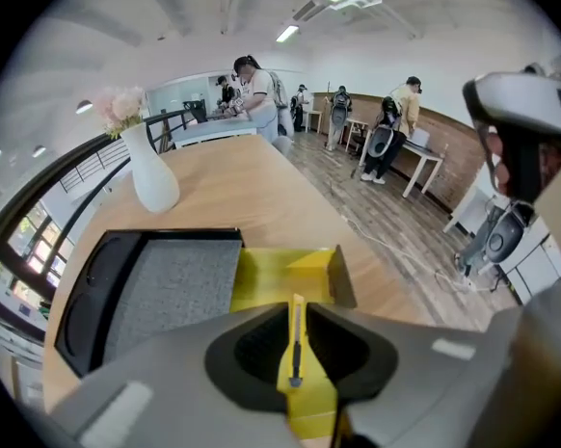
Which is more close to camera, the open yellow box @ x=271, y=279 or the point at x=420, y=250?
open yellow box @ x=271, y=279

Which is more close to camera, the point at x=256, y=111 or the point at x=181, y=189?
point at x=181, y=189

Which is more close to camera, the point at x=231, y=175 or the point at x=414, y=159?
point at x=231, y=175

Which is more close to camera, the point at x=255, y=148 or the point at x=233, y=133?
point at x=255, y=148

